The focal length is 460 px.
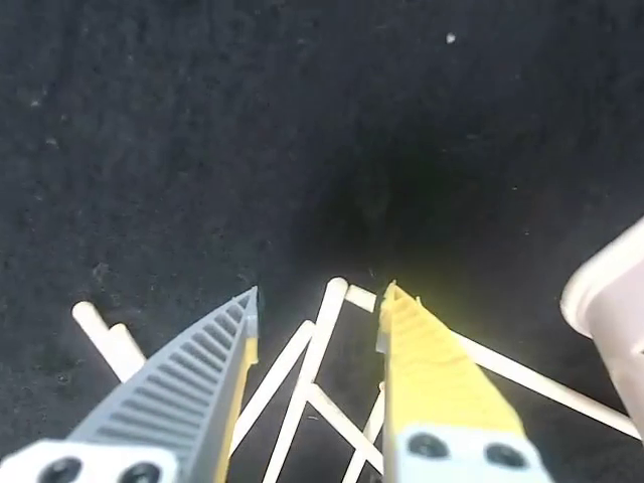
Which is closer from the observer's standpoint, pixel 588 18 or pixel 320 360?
pixel 588 18

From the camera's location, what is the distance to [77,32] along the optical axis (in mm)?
91

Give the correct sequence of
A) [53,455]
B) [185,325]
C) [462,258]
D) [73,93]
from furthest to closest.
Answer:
[185,325], [462,258], [73,93], [53,455]

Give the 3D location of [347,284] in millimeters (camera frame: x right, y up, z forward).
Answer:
(11, -14, 130)

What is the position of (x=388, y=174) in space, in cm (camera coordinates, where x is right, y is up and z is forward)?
(1.8, 1.4, 10.7)

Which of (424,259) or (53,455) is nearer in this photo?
(53,455)

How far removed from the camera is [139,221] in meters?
0.119

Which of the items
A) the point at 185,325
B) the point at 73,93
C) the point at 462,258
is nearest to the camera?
the point at 73,93

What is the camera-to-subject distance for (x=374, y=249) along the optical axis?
122mm

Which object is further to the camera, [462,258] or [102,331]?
[102,331]

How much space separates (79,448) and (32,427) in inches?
5.89

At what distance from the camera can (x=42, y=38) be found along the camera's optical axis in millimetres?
92

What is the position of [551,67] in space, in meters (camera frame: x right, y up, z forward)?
(0.047, 0.033, 0.090)

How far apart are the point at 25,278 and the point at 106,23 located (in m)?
0.082

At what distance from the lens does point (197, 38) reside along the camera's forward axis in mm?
90

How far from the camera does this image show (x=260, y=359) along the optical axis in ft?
0.508

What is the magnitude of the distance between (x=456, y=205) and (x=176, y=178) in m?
0.068

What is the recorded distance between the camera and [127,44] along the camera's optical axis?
0.301 ft

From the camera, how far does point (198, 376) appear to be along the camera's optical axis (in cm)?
9.2

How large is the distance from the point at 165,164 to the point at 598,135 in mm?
96

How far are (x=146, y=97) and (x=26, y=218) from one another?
0.052 metres

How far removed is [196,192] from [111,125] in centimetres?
2.4

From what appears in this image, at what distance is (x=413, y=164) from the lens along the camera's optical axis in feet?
0.345
